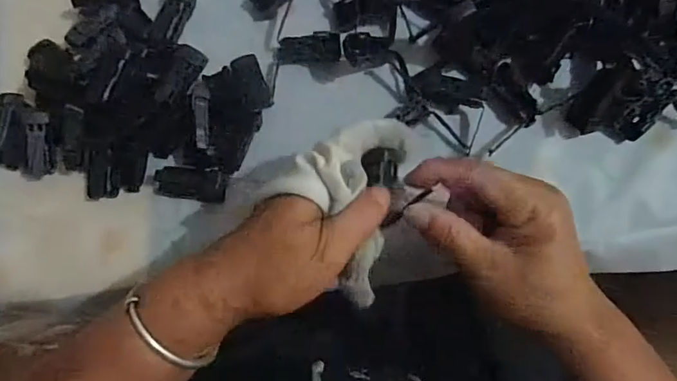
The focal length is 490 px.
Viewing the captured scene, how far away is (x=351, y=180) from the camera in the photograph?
0.250 m

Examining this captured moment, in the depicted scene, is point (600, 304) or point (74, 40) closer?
point (600, 304)

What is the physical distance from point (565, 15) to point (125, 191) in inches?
13.15

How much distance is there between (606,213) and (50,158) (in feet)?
1.295

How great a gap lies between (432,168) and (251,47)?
7.52 inches

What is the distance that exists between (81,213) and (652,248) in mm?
403

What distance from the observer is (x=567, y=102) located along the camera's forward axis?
1.155ft

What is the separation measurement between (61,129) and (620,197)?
0.393 m

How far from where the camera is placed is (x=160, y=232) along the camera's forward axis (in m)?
0.345

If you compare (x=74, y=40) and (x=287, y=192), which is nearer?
(x=287, y=192)

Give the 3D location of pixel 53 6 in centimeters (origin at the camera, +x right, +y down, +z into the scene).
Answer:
(-23.0, -14.8, 39.9)

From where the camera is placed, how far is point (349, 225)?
250mm

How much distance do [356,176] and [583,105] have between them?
0.642 ft

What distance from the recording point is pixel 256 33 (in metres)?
0.387

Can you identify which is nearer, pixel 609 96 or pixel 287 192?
pixel 287 192

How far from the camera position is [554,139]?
0.356 m

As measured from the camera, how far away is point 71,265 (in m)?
0.340

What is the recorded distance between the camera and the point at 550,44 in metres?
0.349

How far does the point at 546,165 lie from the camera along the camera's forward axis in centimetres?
35.4

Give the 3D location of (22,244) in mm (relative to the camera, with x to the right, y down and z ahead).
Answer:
(-223, 38, 348)

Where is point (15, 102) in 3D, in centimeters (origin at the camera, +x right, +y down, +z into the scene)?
(-23.6, -6.4, 36.0)

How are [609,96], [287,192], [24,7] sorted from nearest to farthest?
1. [287,192]
2. [609,96]
3. [24,7]

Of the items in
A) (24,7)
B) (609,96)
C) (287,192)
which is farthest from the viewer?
(24,7)
